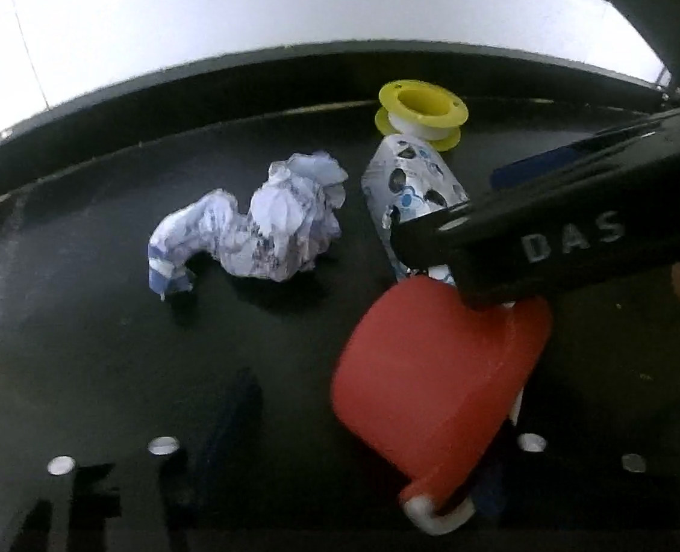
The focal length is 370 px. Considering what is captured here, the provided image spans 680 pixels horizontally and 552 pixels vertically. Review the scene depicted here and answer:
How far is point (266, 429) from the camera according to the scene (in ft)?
0.389

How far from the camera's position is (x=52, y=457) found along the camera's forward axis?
0.099 meters

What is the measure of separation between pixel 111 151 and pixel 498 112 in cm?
27.4

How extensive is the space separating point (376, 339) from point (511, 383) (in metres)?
0.034

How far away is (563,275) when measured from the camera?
6.0 cm

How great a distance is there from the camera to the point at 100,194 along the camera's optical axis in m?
0.172

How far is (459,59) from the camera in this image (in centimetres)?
22.0

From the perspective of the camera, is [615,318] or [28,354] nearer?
[28,354]

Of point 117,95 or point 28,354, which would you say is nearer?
point 28,354

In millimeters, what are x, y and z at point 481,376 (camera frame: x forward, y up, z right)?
(77, -22, 32)

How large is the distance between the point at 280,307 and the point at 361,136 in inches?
4.77

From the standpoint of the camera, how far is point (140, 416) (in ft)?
0.377

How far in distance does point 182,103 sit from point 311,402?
0.178 meters

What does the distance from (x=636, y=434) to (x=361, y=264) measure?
0.513ft

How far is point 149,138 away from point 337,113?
0.393ft

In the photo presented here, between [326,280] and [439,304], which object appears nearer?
[439,304]

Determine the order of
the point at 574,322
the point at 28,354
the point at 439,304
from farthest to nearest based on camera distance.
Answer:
the point at 574,322 > the point at 28,354 > the point at 439,304

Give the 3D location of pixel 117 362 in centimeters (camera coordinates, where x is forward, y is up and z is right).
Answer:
(12.5, -3.4, -8.8)

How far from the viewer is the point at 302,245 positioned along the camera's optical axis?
0.424 ft

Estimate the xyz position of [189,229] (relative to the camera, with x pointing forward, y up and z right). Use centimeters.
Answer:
(13.7, 1.8, -5.9)

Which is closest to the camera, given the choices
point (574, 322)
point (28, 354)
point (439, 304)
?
point (439, 304)

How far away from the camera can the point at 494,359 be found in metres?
0.078

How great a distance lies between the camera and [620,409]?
127 millimetres
